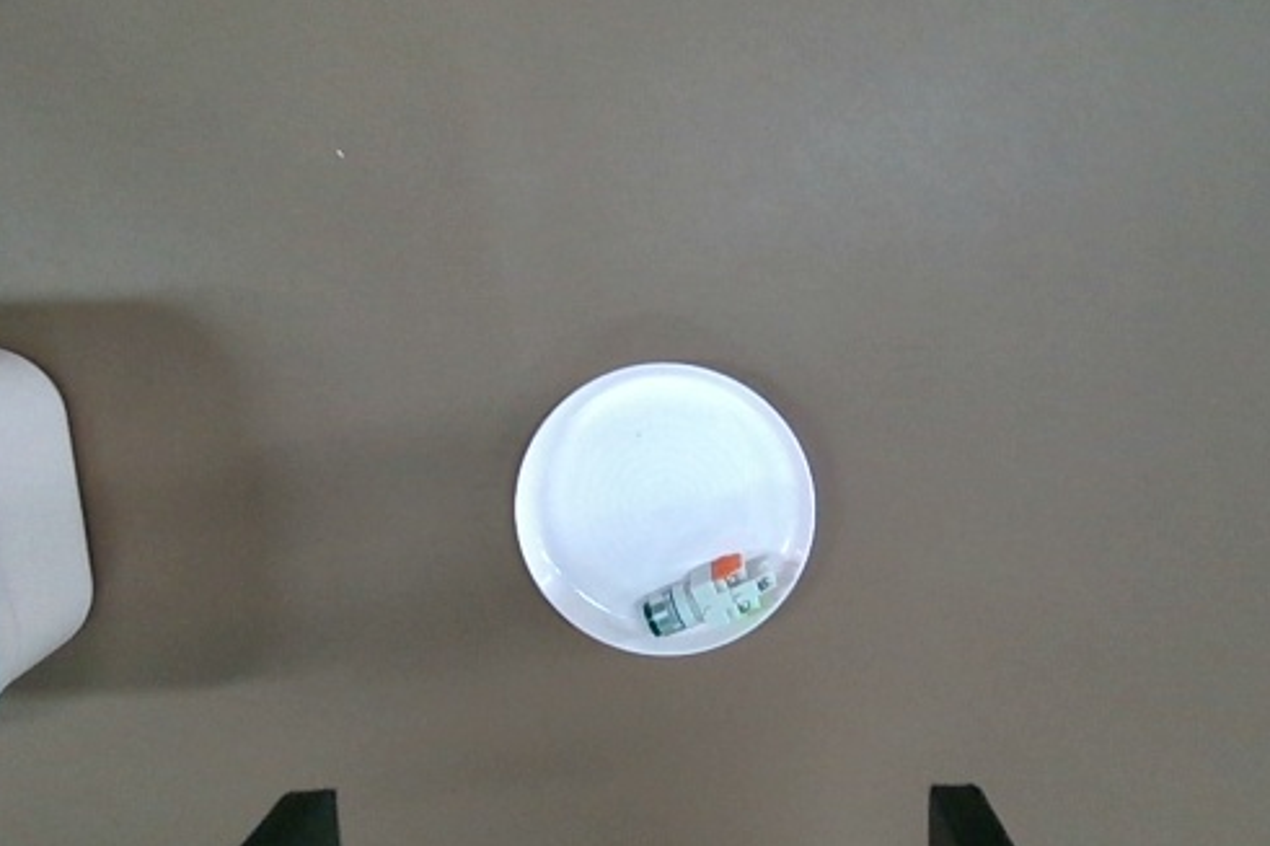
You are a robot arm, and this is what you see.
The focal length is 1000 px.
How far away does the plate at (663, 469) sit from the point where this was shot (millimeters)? About 626 millimeters.
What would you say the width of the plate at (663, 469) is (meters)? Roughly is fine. About 0.18 meters.
